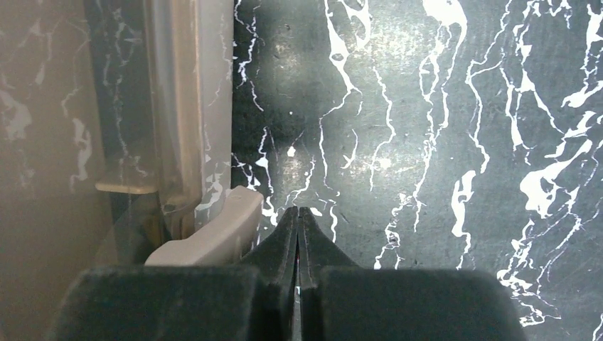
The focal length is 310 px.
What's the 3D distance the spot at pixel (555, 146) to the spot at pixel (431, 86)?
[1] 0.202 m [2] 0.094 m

2

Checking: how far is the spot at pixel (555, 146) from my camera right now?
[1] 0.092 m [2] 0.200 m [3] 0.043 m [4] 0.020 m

2

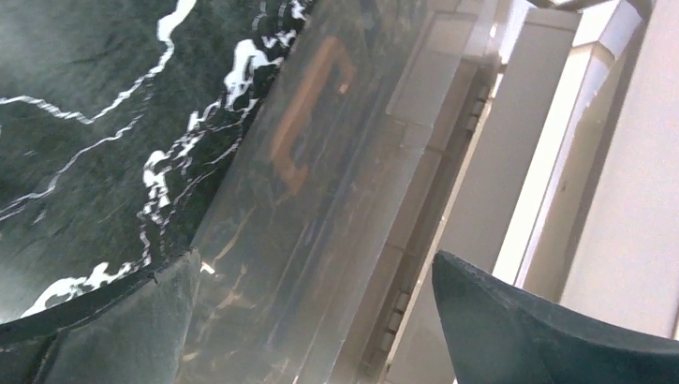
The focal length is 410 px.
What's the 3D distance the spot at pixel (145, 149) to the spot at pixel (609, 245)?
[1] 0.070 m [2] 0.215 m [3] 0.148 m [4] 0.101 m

2

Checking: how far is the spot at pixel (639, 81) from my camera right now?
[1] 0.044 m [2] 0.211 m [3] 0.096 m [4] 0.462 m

2

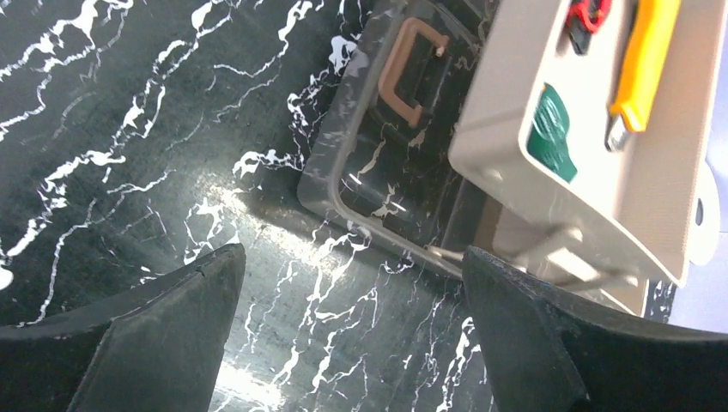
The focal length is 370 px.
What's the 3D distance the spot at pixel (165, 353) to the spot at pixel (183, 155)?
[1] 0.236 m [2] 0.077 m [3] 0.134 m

1

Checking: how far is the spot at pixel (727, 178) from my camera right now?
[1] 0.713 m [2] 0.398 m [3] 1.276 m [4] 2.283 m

1

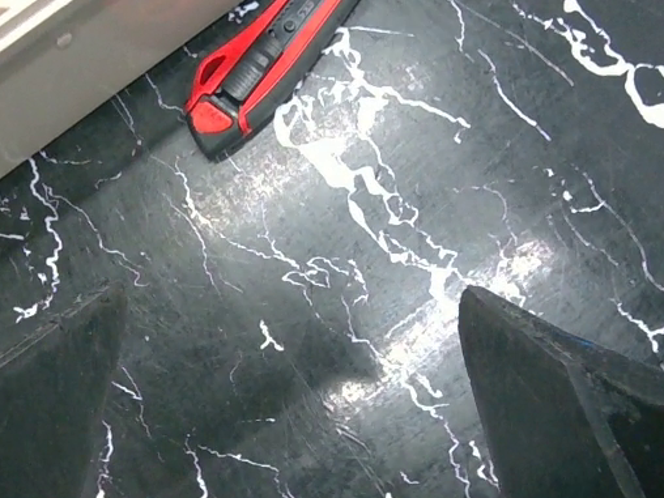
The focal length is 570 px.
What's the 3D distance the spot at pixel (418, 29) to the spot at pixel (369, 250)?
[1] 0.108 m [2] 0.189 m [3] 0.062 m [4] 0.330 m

1

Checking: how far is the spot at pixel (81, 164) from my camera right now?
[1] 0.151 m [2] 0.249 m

2

